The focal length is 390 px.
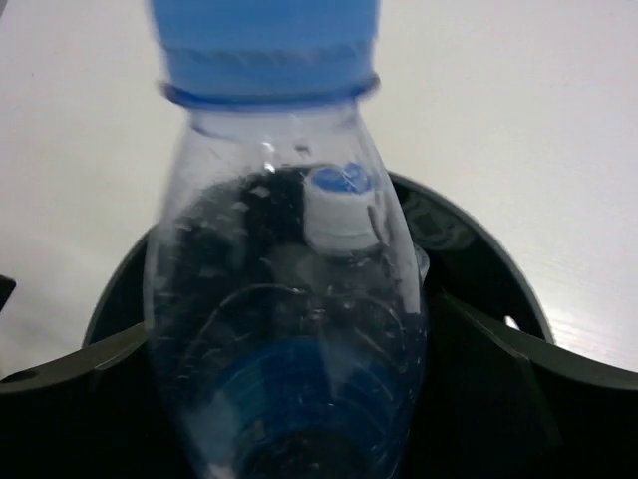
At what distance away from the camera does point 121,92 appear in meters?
0.465

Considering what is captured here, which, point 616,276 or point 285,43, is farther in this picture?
point 285,43

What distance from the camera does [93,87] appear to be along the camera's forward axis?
473mm

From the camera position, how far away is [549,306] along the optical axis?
1.169 ft

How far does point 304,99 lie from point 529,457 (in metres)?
0.411

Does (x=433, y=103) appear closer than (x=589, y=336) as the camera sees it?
No

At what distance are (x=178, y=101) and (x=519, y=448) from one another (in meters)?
0.476

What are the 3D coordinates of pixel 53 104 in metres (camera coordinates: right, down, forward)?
(-0.337, -0.173, 0.479)

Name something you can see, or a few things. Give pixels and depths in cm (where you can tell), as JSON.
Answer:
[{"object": "bin", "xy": [478, 259]}, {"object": "bottle", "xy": [289, 151], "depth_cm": 42.4}]

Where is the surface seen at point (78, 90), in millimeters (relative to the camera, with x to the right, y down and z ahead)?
(-304, -189, 476)

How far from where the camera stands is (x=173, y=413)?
11.0cm

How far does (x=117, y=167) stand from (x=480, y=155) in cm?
40.1

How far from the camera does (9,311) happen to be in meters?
0.447

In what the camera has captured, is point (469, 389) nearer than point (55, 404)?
No

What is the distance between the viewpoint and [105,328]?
165mm

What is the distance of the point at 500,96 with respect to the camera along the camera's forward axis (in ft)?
1.283

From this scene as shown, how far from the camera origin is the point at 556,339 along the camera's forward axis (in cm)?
35.2

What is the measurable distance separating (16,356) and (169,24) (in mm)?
422
